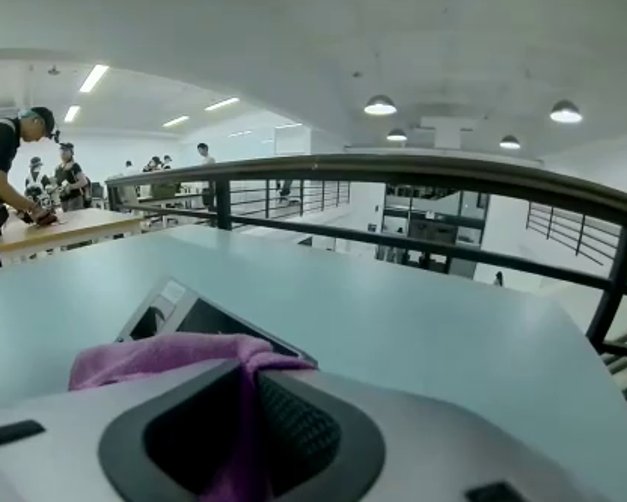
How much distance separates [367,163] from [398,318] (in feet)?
1.45

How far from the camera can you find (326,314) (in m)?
0.34

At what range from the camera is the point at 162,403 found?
0.05 m

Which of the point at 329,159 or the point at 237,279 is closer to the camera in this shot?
the point at 237,279

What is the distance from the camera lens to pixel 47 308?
0.20 metres

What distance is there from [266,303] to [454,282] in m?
0.41

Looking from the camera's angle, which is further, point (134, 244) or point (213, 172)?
point (213, 172)

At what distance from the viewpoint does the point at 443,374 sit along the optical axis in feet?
0.80

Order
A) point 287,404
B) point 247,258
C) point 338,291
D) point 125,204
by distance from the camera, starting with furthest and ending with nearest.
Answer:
point 125,204 → point 247,258 → point 338,291 → point 287,404

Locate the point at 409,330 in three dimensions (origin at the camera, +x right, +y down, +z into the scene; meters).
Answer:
(0.139, 0.112, 0.321)

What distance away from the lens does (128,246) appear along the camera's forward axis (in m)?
0.52

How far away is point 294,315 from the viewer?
32.8 centimetres

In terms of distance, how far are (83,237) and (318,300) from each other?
1.19 m

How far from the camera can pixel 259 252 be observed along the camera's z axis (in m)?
0.59

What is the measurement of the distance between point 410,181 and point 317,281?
381mm

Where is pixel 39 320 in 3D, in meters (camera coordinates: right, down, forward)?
(-0.391, 0.112, 0.172)

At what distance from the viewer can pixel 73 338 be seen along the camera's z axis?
17.2 centimetres

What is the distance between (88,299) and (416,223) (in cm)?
627.5

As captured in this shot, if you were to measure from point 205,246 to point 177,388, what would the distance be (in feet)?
1.95

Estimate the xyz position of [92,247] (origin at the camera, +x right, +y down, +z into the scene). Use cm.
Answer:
(-66.0, -0.6, 47.9)

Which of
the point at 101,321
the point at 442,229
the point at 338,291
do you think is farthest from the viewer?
the point at 442,229

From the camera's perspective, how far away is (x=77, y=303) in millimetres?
237
